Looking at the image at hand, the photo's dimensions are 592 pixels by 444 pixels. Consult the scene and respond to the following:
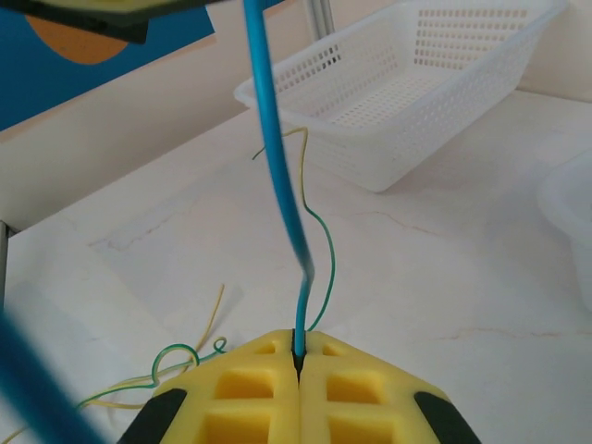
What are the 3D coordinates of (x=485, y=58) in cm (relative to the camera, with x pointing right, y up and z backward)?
(18.8, 16.1, -35.4)

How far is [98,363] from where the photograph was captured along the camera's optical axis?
340 millimetres

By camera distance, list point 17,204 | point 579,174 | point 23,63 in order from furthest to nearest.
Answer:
point 17,204
point 23,63
point 579,174

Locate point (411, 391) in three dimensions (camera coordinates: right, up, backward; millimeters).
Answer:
(21, -30, -64)

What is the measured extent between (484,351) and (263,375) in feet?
0.792

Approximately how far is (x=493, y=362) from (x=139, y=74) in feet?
2.191

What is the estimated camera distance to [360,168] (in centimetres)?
37.7

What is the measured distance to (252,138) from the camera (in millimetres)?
597

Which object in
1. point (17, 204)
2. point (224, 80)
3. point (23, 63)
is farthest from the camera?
point (224, 80)

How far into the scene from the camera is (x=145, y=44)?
622mm

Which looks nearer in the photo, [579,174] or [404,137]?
[579,174]

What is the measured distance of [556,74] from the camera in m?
0.471

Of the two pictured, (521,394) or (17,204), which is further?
(17,204)

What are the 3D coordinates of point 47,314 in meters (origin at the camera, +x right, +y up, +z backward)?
(-0.282, -0.106, -0.411)

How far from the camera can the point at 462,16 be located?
0.511 m

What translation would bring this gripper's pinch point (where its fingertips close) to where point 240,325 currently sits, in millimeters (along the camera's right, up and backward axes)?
(-51, -60, -236)

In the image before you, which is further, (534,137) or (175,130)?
(175,130)

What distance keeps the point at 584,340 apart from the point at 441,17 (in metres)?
0.484

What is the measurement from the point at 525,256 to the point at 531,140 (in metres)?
0.179

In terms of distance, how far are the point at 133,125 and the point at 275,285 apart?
48.1cm

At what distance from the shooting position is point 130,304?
38.7 centimetres

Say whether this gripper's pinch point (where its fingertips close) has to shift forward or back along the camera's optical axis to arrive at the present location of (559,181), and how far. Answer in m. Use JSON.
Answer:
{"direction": "forward", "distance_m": 0.121}

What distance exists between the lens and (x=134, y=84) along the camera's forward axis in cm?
63.9

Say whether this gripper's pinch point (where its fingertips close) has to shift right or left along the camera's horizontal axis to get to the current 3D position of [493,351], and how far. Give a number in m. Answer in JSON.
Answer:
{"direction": "right", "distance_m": 0.140}

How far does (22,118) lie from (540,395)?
73.6 centimetres

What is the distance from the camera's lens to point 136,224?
1.639 feet

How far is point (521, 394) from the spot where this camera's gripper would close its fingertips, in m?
0.214
